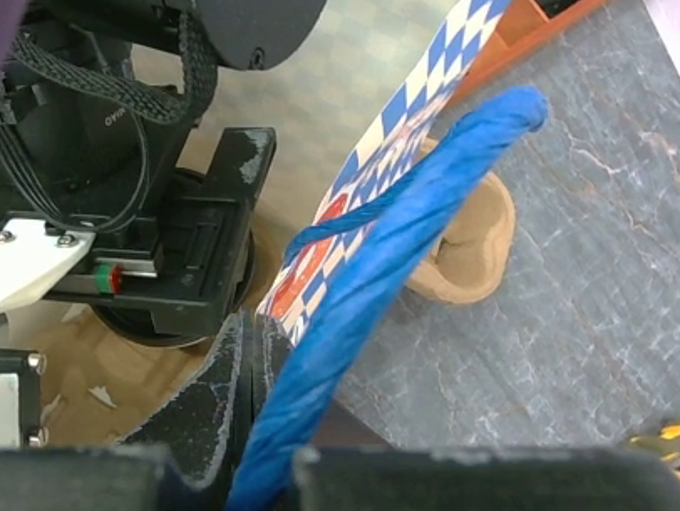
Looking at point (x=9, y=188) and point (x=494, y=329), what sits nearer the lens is point (x=9, y=188).
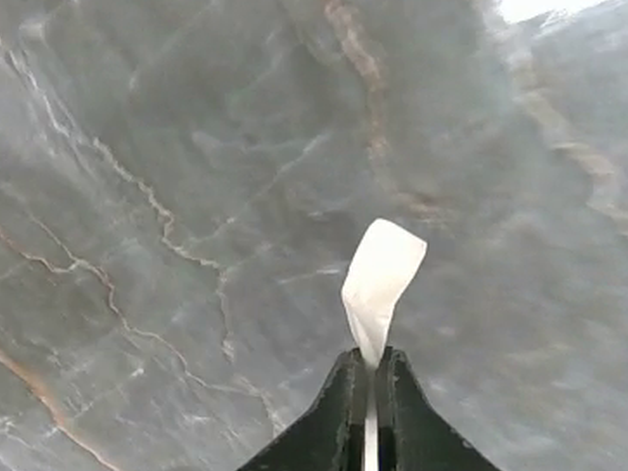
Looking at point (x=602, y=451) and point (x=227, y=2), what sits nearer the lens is point (x=227, y=2).
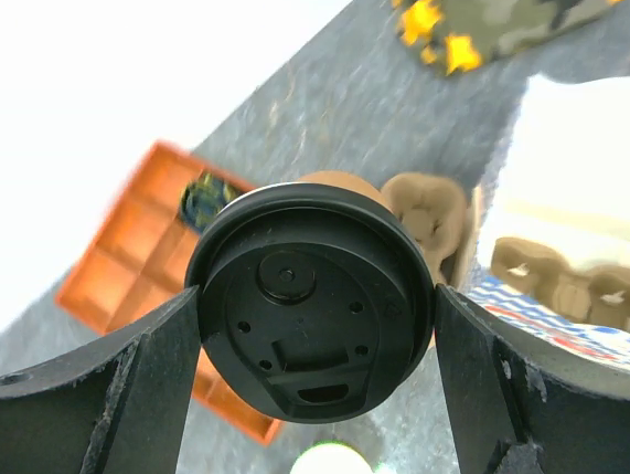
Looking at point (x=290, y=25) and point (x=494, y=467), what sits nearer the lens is point (x=494, y=467).
